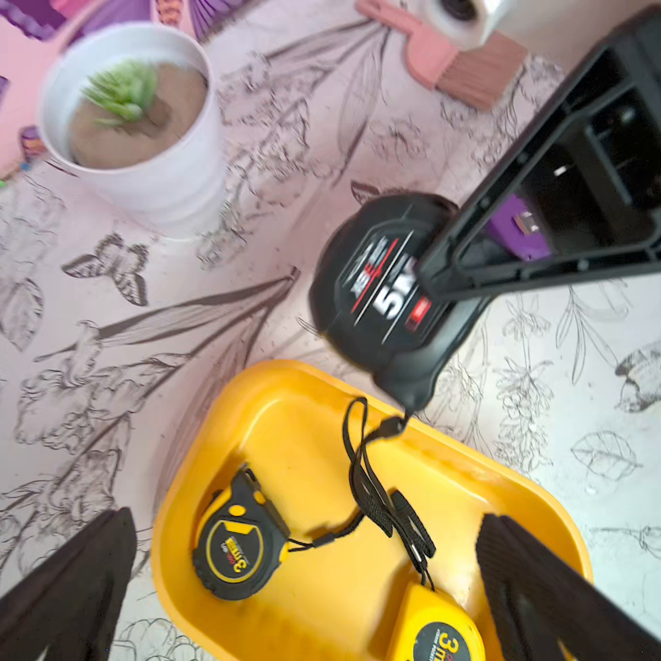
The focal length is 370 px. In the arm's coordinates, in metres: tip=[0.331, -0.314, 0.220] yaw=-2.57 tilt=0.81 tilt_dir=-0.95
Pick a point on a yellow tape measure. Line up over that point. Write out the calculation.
Yellow tape measure: at (436, 630)
Where the gripper would land: (325, 488)
Offset right in the picture: about 0.070 m
Offset up in the picture: about -0.077 m
Picture right, in the arm's axes = (cos(yaw), sin(yaw)) = (cos(-2.57), sin(-2.57)) = (-0.841, -0.541)
Picture up, in the arm's axes = (-sin(yaw), cos(yaw)) = (0.541, -0.841)
Move = offset right * picture right + offset up * picture up = 0.070 * (-0.841, -0.541) + (-0.077) * (0.541, -0.841) = (-0.101, 0.027) m
Target = tip + move = (0.331, -0.314) + (-0.101, 0.027) = (0.230, -0.287) m
Length of the move = sqrt((-0.101)^2 + 0.027^2) = 0.105 m
Lined up to begin with (within 0.02 m)? 0.105 >= 0.02, so no
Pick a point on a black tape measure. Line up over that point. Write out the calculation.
Black tape measure: at (368, 297)
Where the gripper would land: (325, 488)
Offset right in the picture: about 0.020 m
Offset up in the picture: about 0.070 m
Picture right, in the arm's axes = (cos(yaw), sin(yaw)) = (cos(-2.57), sin(-2.57)) = (-0.841, -0.541)
Picture up, in the arm's axes = (-sin(yaw), cos(yaw)) = (0.541, -0.841)
Move = offset right * picture right + offset up * picture up = 0.020 * (-0.841, -0.541) + 0.070 * (0.541, -0.841) = (0.021, -0.070) m
Target = tip + move = (0.331, -0.314) + (0.021, -0.070) = (0.352, -0.384) m
Length of the move = sqrt(0.021^2 + (-0.070)^2) = 0.073 m
Lined up to begin with (within 0.02 m)? 0.073 >= 0.02, so no
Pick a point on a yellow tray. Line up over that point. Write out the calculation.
Yellow tray: at (283, 423)
Where the gripper would land: (325, 488)
Offset right in the picture: about -0.034 m
Offset up in the picture: about 0.047 m
Picture right, in the arm's axes = (cos(yaw), sin(yaw)) = (cos(-2.57), sin(-2.57)) = (-0.841, -0.541)
Picture up, in the arm's axes = (-sin(yaw), cos(yaw)) = (0.541, -0.841)
Move = offset right * picture right + offset up * picture up = -0.034 * (-0.841, -0.541) + 0.047 * (0.541, -0.841) = (0.054, -0.021) m
Target = tip + move = (0.331, -0.314) + (0.054, -0.021) = (0.385, -0.335) m
Length of the move = sqrt(0.054^2 + (-0.021)^2) = 0.058 m
Lined up to begin with (within 0.02 m)? 0.058 >= 0.02, so no
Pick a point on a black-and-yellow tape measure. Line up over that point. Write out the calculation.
Black-and-yellow tape measure: at (236, 542)
Where the gripper would land: (325, 488)
Offset right in the picture: about -0.060 m
Offset up in the picture: about -0.030 m
Picture right, in the arm's axes = (cos(yaw), sin(yaw)) = (cos(-2.57), sin(-2.57)) = (-0.841, -0.541)
Picture up, in the arm's axes = (-sin(yaw), cos(yaw)) = (0.541, -0.841)
Move = offset right * picture right + offset up * picture up = -0.060 * (-0.841, -0.541) + (-0.030) * (0.541, -0.841) = (0.034, 0.058) m
Target = tip + move = (0.331, -0.314) + (0.034, 0.058) = (0.365, -0.256) m
Length of the move = sqrt(0.034^2 + 0.058^2) = 0.067 m
Lined up to begin with (within 0.02 m)? 0.067 >= 0.02, so no
